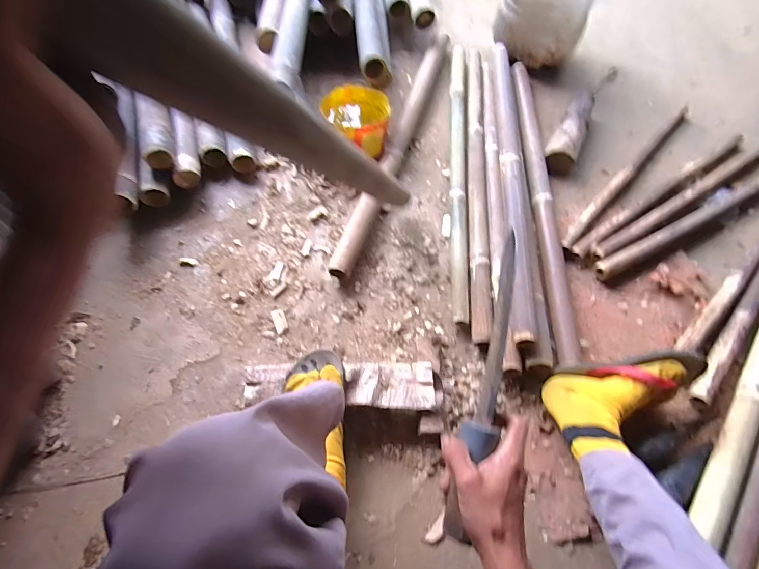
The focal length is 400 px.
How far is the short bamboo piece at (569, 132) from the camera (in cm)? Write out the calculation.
Opposite edges: (591, 91), (551, 173)
Real span ≈ 22.7 cm
Span in pixels = √((591 − 551)² + (173 − 91)²) = 91 px
Distance from the camera = focal length × real span / span in pixels = 400 × 22.7 / 91 = 99.8 cm
